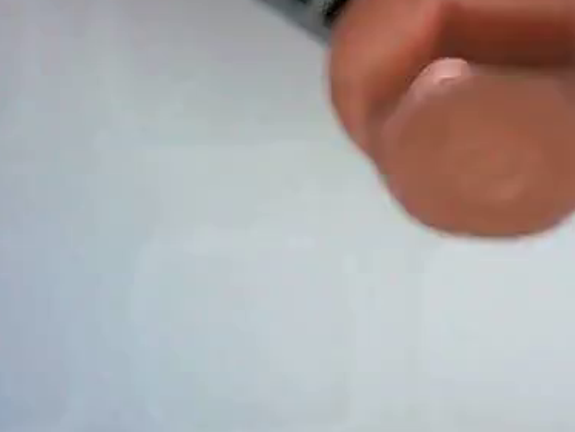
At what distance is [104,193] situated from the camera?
0.965 ft

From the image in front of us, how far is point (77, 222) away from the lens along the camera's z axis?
29.5 centimetres

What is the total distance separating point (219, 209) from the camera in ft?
0.964

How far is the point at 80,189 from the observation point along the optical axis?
0.966 feet

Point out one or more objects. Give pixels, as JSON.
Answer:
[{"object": "copper bolt", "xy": [492, 87]}]

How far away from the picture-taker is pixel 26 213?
11.64 inches
